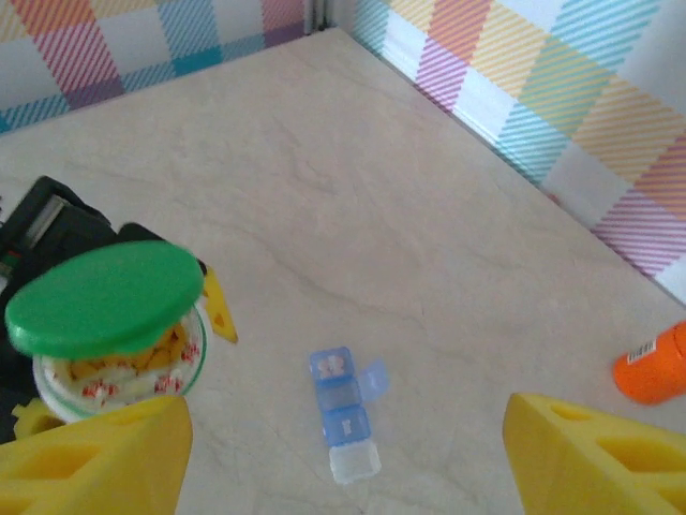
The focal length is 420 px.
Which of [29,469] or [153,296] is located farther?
[153,296]

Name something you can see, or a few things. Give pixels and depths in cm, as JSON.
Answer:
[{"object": "checked wall", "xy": [536, 96], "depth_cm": 51.8}, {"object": "table", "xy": [354, 182], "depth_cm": 55.3}, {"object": "whitish bottle", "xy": [119, 370], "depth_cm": 10.1}, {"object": "blue box", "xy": [346, 413], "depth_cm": 37.3}, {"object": "orange bottle", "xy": [652, 367], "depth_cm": 37.7}]

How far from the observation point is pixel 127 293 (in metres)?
0.093

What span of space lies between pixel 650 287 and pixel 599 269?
2.29 inches

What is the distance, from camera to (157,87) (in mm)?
635

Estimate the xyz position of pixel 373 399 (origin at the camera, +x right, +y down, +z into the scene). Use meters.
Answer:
(0.034, 0.134, 0.402)

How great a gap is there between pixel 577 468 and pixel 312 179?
1.670 feet

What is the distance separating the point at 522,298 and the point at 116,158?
536mm

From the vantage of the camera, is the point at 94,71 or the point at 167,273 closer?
the point at 167,273

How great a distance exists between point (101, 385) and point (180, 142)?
0.536 m

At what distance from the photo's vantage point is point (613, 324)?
1.514 ft

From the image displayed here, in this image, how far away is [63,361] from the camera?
9.7 centimetres

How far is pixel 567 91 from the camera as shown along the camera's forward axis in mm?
484

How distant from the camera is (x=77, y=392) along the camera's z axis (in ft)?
0.320

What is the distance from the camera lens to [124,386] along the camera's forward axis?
0.331 feet

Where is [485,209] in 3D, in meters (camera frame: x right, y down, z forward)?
(0.189, -0.063, 0.541)

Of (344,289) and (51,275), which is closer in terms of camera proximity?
(51,275)

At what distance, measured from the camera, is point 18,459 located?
0.065 m
